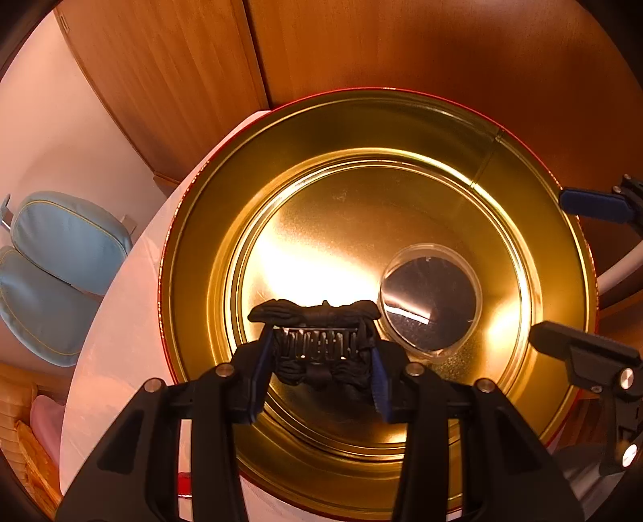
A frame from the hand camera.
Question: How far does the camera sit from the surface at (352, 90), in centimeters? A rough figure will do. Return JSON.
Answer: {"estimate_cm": 15}

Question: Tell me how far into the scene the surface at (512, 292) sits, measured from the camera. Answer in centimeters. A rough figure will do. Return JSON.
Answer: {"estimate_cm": 16}

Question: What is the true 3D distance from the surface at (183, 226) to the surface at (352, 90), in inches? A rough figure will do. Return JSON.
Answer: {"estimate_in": 6}

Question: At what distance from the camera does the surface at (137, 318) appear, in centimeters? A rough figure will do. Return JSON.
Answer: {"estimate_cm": 18}

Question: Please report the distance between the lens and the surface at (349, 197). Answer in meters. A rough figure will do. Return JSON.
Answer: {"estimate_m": 0.21}

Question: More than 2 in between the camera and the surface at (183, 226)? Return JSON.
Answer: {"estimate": true}

